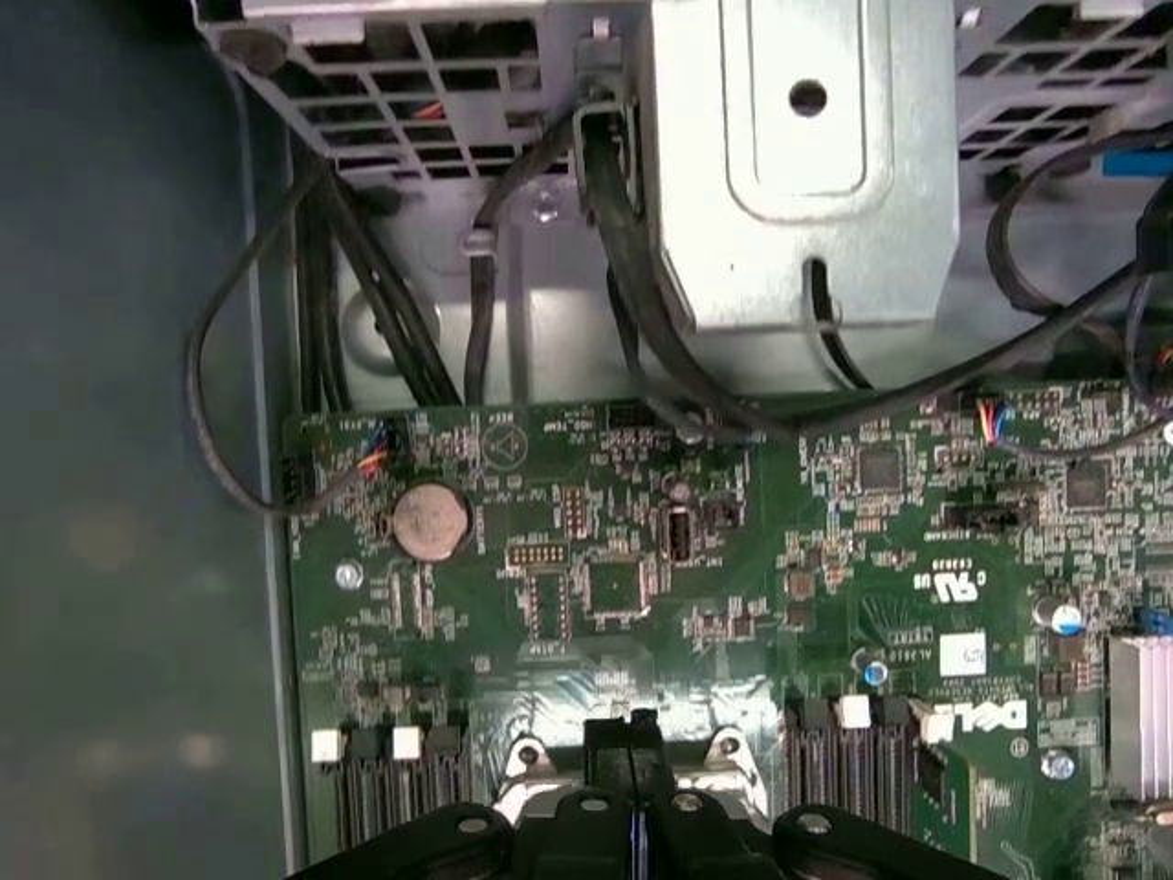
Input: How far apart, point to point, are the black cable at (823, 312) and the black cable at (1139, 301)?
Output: ~5.1 inches.
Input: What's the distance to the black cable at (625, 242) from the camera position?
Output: ~4.9 inches.
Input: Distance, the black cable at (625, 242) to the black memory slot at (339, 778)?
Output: ~6.4 inches.
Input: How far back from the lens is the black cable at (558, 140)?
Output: ~6.5 inches.
